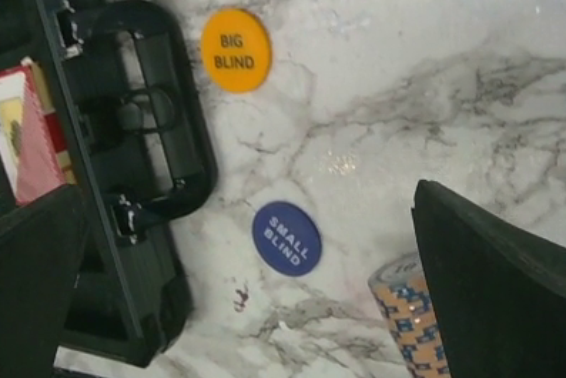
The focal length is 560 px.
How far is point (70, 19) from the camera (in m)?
0.331
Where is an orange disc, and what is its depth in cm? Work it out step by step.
Position in the image: (235, 49)
Opposite edges: (236, 7), (236, 92)
Apparent size = 92 - 7 = 85 px
Actual size ~ 4.9 cm
Depth = focal length * actual size / apparent size = 560 * 4.9 / 85 = 32.3 cm
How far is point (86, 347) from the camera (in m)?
0.416
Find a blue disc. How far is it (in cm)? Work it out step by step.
Position in the image: (285, 238)
Opposite edges: (269, 202), (305, 274)
Apparent size = sqrt((305 - 269)**2 + (274 - 202)**2) = 80 px
Actual size ~ 4.8 cm
Depth = focal length * actual size / apparent size = 560 * 4.8 / 80 = 33.6 cm
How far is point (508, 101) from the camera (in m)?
0.248
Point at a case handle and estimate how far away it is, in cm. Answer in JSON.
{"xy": [187, 110], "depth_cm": 34.1}
